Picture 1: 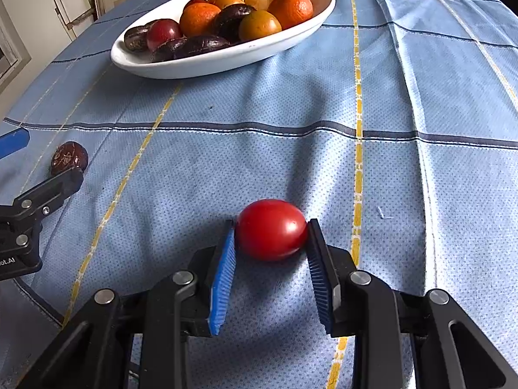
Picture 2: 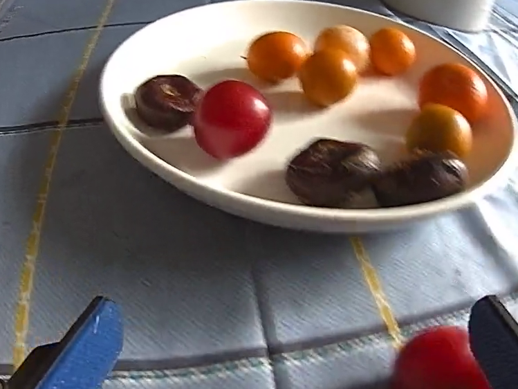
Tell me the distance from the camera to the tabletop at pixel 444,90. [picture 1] About 7.0 inches.
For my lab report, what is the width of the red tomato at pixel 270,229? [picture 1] I'd put it at 1.3 inches.
